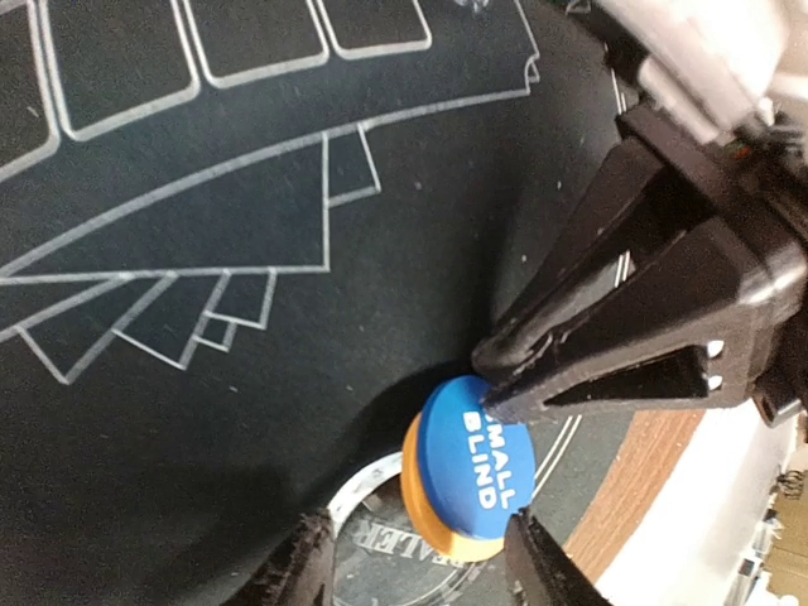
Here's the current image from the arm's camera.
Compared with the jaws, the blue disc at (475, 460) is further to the right in the image.
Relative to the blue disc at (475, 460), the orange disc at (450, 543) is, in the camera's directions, 0.7 centimeters left, 2.0 centimeters down and 1.1 centimeters back.
